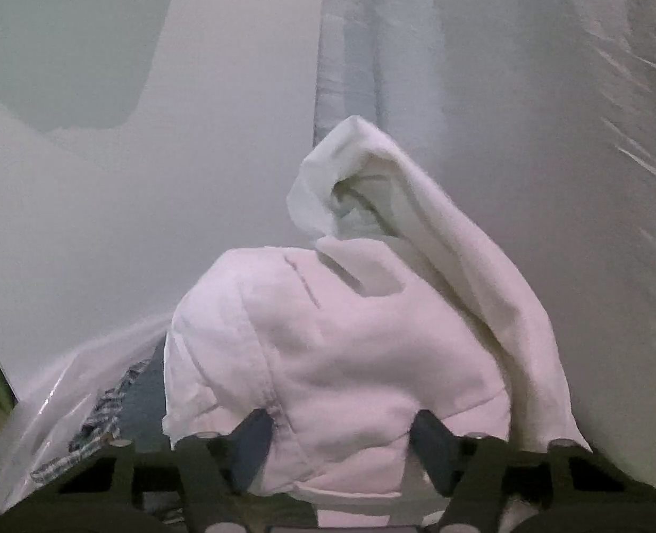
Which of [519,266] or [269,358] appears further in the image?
[519,266]

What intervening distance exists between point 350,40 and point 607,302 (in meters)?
0.36

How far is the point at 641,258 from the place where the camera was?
0.831 feet

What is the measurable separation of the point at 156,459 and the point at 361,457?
0.260 feet

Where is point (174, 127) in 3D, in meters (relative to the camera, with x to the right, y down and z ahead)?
(-0.125, -0.116, 0.298)

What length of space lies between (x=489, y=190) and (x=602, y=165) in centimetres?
10.9

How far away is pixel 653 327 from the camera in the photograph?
0.26m

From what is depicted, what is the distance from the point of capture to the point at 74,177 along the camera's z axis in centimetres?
24.1

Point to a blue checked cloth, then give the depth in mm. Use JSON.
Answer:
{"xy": [99, 416], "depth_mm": 235}

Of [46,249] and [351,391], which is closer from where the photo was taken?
[351,391]

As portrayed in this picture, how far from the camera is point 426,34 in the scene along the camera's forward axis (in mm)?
321

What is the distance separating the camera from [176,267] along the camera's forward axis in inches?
13.73

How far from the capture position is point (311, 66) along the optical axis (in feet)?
1.30

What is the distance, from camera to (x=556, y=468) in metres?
0.07

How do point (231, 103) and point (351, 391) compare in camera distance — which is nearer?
point (351, 391)

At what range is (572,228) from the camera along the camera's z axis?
29.3 cm

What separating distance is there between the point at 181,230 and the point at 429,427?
11.41 inches

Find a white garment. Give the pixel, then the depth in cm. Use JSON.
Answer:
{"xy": [343, 342], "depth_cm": 14.2}

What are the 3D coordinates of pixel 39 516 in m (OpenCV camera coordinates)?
(-0.055, 0.043, 0.048)
